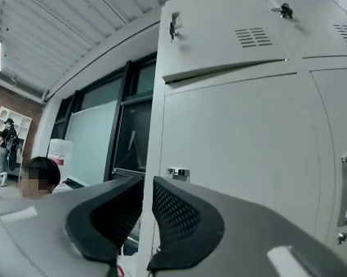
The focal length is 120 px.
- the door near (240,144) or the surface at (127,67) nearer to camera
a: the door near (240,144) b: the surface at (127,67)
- a
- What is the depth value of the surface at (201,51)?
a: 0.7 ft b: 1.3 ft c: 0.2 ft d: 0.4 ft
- a
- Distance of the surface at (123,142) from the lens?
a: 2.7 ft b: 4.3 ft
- b
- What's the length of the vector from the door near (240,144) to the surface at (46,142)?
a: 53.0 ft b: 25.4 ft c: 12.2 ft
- c
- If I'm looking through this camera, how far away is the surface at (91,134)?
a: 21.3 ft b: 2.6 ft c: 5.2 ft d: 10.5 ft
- c
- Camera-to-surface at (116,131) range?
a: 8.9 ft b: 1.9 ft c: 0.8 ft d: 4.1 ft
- d
